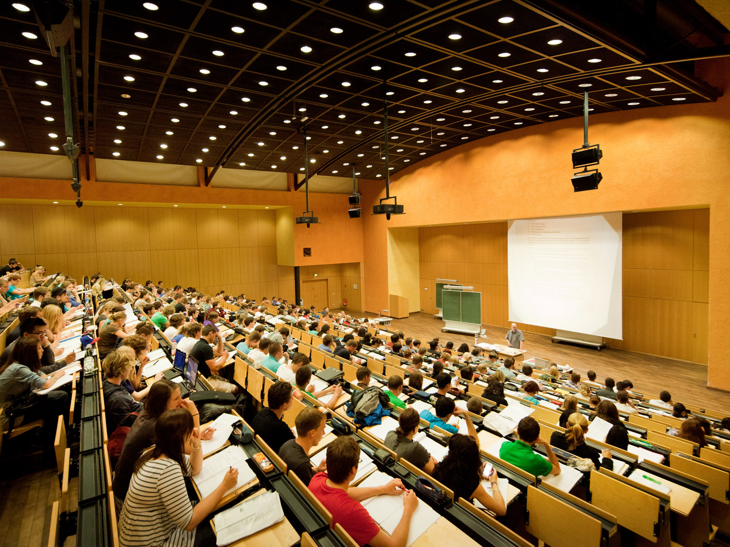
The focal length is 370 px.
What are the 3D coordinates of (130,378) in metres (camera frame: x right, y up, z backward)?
(-2.07, -0.93, -3.23)

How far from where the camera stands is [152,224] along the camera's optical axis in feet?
47.8

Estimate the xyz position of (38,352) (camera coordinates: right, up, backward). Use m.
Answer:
(-2.92, -0.71, -3.23)

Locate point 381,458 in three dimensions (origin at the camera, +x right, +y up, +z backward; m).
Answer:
(0.13, -1.47, -2.97)

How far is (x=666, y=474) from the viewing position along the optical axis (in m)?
3.82

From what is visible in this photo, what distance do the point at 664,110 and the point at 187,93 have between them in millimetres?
10502

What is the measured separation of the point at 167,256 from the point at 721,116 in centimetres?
1713

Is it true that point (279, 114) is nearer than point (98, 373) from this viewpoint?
No

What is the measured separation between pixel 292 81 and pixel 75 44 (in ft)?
10.6

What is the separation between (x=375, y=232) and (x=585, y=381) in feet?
36.0

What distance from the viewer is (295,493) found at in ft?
7.48

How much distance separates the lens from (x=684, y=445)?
180 inches

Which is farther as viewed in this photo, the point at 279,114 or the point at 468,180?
the point at 468,180

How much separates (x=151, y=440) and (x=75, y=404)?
195cm

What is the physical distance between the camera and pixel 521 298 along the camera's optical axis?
12.8 metres

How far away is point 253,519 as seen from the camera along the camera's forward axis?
202cm

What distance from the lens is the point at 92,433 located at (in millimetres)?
2616

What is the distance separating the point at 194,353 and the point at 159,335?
5.84 feet

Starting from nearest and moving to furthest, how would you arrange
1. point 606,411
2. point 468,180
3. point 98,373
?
point 98,373
point 606,411
point 468,180

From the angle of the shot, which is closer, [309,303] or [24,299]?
[24,299]

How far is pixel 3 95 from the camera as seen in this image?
6566 millimetres

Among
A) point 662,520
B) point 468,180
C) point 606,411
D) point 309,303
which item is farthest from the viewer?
point 309,303

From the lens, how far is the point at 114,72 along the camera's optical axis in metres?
5.94
